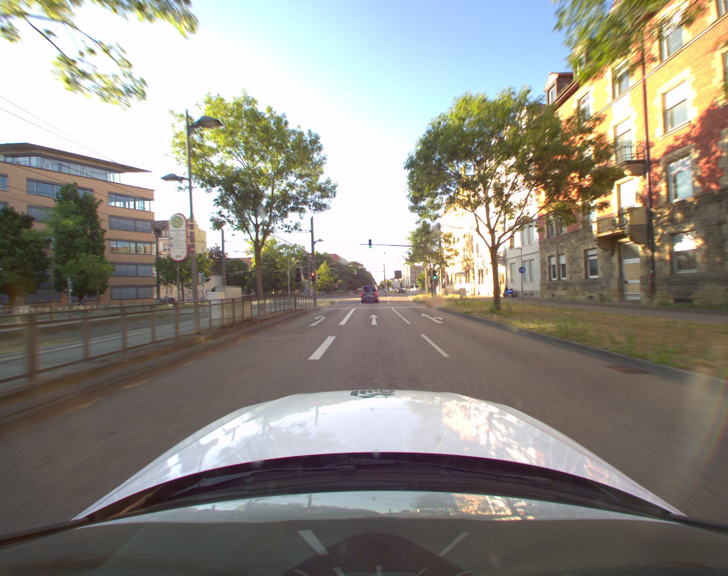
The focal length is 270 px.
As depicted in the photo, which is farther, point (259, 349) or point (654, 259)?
point (654, 259)

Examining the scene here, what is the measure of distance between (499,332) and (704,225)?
11.8 m

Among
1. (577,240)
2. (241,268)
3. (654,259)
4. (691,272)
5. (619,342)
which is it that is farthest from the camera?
(241,268)

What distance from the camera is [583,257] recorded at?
1918 centimetres

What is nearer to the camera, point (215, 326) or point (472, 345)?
point (472, 345)

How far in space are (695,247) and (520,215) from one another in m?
8.25

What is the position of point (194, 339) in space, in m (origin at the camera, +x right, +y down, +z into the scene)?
(-4.56, 1.37, 7.10)

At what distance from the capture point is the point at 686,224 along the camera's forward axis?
42.4 ft

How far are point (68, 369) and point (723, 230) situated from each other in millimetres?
21594

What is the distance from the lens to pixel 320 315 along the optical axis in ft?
55.1

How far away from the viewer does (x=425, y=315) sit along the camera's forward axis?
1530 centimetres

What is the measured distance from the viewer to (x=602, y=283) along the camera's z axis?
57.7 feet

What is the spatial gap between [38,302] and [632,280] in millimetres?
62193

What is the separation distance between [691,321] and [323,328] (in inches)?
494

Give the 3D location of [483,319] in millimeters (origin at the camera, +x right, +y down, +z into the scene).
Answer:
(4990, 1435, 11865)

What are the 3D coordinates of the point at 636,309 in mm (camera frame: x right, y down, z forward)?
(12758, 1082, 13022)

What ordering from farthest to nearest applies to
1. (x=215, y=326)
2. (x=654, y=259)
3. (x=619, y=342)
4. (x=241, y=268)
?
(x=241, y=268), (x=654, y=259), (x=215, y=326), (x=619, y=342)

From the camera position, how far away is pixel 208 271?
42659 millimetres

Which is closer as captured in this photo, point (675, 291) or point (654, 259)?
point (675, 291)

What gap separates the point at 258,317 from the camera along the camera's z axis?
12060 mm

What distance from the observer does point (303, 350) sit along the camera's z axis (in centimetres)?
695

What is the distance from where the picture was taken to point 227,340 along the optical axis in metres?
7.94

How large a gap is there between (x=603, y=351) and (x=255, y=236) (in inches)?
550
